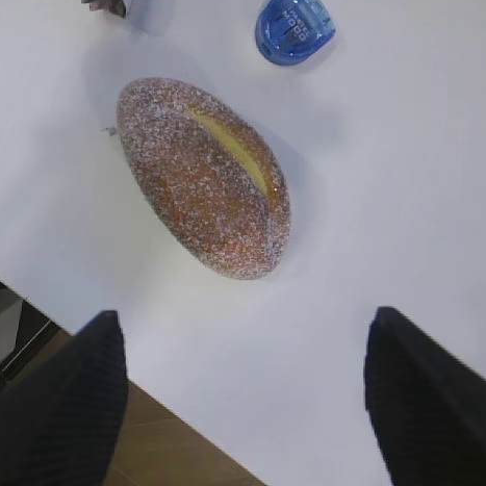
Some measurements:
If a tool sweeps the bread @ (207, 173) leftward in the camera image, does the bread @ (207, 173) get closer to the blue pencil sharpener @ (295, 23)?
Answer:
no
If the picture were gradually cropped from its left side, which of the bread @ (207, 173) or the blue pencil sharpener @ (295, 23) would survive longer?
Answer:
the blue pencil sharpener
